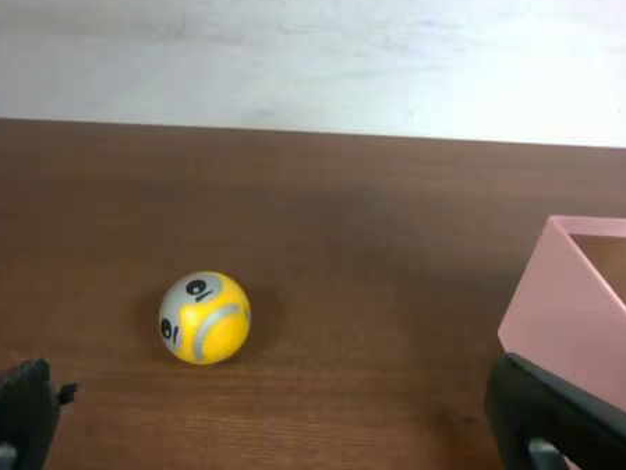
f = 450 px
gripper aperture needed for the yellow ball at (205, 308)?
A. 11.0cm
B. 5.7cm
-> B. 5.7cm
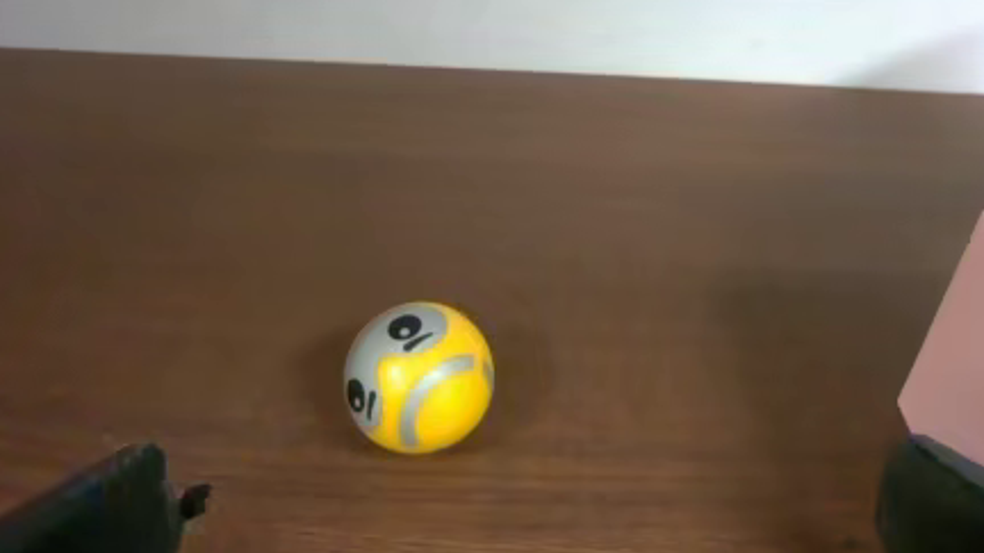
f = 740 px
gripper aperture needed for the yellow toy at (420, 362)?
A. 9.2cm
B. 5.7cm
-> B. 5.7cm
